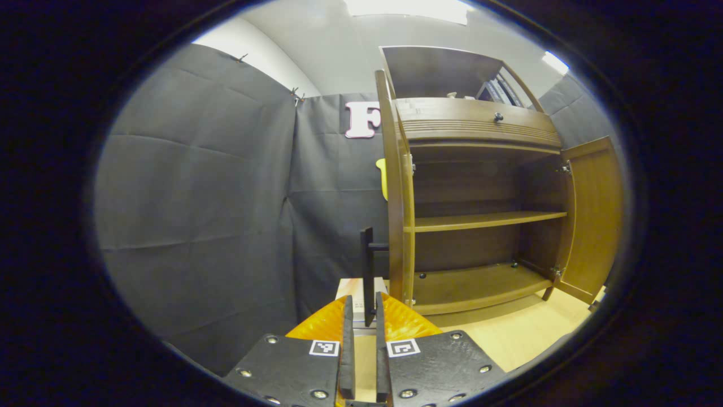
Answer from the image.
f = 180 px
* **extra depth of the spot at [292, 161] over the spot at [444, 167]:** 37.9 cm.
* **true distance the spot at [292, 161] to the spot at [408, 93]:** 86.8 cm.
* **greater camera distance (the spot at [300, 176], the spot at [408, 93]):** The spot at [300, 176].
